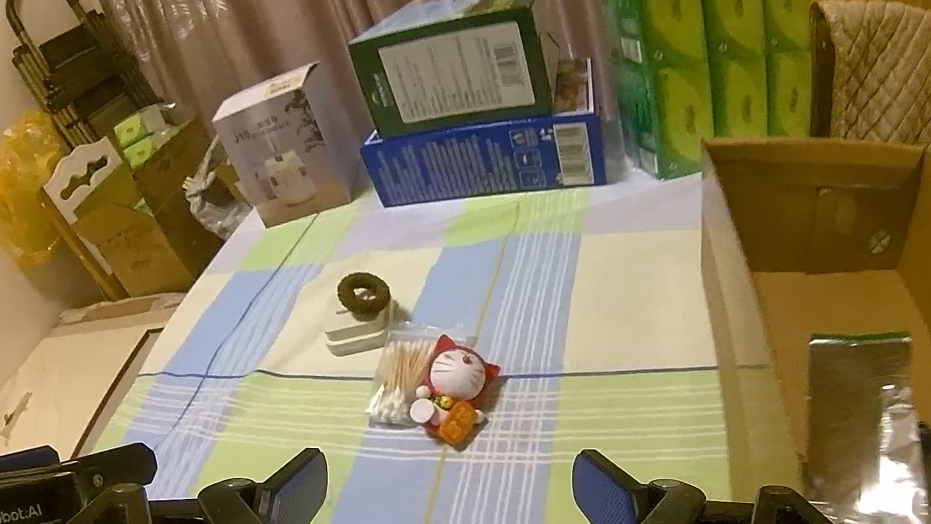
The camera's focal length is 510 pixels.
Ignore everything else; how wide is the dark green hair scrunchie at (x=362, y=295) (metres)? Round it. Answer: Probably around 0.04m.
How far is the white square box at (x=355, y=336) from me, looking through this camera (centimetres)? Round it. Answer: Somewhere near 44cm.
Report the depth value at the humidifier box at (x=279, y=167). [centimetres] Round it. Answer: I'd say 61cm.
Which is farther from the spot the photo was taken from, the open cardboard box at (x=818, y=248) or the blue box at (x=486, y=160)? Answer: It would be the blue box.
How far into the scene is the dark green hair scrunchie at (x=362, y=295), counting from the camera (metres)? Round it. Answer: 0.46m from the camera.
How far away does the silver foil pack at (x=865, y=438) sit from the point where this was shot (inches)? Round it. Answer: Its depth is about 8in.
